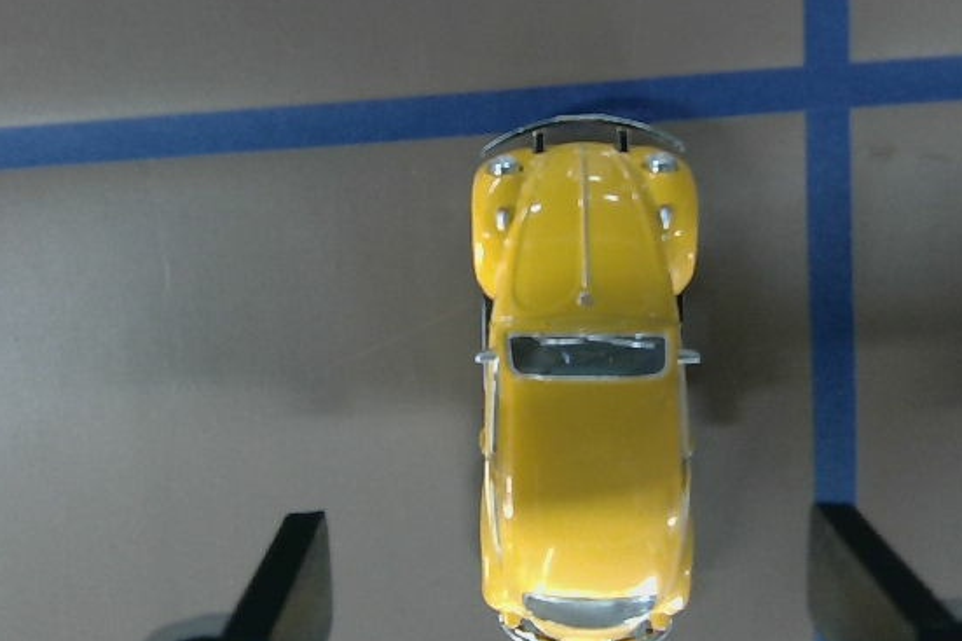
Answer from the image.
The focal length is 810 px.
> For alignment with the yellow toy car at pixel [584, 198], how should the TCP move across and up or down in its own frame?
Move the gripper 0.005 m to the right and 0.066 m up.
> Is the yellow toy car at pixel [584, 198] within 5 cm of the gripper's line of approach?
Nope.
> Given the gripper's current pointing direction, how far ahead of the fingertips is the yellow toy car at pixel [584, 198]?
Something like 0.013 m.
